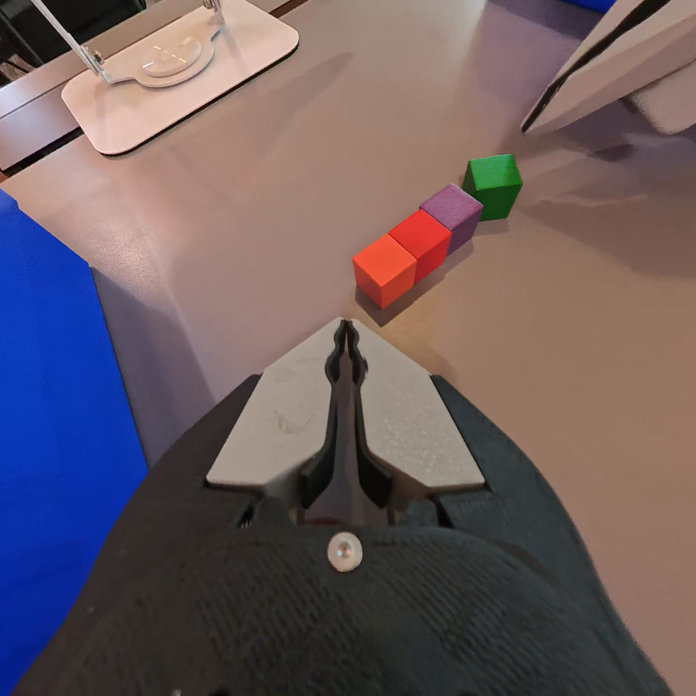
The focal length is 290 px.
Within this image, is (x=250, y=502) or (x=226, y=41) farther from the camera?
(x=226, y=41)

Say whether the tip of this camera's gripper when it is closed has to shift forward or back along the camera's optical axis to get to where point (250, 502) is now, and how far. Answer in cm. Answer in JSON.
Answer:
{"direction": "back", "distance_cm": 9.2}

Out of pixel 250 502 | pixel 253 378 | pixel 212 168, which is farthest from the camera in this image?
pixel 212 168

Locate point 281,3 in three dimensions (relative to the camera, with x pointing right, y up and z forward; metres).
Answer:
(-0.075, 0.384, 0.325)

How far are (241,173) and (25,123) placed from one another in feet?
0.916

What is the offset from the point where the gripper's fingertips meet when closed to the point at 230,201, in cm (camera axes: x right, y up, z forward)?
(-9.0, 9.8, 7.3)

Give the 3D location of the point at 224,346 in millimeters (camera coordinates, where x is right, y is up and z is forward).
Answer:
(-76, 1, 181)

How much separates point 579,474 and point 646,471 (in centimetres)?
2.7

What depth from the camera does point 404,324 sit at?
6.69 inches

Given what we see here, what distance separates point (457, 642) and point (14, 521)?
12.4 centimetres

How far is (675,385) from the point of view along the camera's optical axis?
140 mm

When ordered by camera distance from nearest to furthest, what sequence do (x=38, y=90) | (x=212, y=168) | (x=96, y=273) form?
1. (x=96, y=273)
2. (x=212, y=168)
3. (x=38, y=90)

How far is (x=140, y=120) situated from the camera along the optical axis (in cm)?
27.3

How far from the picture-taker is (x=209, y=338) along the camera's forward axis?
0.184 m

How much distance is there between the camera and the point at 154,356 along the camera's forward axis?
0.185 meters

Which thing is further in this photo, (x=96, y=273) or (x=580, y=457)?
(x=96, y=273)

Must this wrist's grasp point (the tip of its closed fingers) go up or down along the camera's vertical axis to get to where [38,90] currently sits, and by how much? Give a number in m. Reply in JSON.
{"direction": "up", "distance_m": 0.276}

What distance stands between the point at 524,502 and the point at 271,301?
0.166m

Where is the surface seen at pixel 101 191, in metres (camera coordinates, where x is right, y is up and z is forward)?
(-0.211, 0.134, 0.250)

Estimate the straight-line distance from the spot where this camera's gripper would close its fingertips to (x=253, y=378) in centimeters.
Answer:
7.0

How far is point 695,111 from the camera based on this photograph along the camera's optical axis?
5.57 inches

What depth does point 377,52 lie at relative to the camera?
0.268 metres

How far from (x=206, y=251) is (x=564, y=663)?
24.3 centimetres

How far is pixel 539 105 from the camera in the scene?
160 millimetres

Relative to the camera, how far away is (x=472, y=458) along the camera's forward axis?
0.069m

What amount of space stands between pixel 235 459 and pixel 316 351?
0.158ft

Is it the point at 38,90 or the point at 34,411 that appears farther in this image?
the point at 38,90
